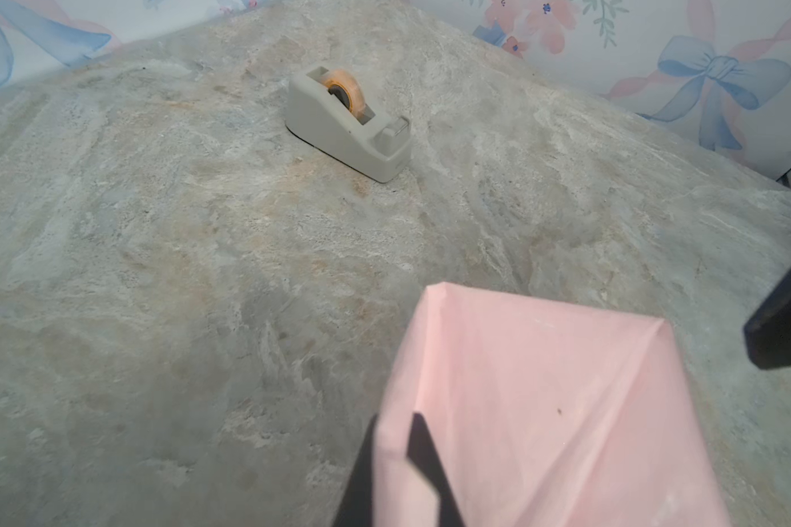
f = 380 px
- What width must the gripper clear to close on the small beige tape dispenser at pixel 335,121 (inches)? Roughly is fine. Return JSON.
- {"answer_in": 2}
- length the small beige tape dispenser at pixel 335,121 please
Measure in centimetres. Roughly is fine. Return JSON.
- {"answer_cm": 12}
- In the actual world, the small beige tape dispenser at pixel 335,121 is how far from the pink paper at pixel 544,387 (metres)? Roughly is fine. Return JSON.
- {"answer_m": 0.27}
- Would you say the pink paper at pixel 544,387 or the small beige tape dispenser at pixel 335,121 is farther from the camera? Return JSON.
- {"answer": "small beige tape dispenser"}
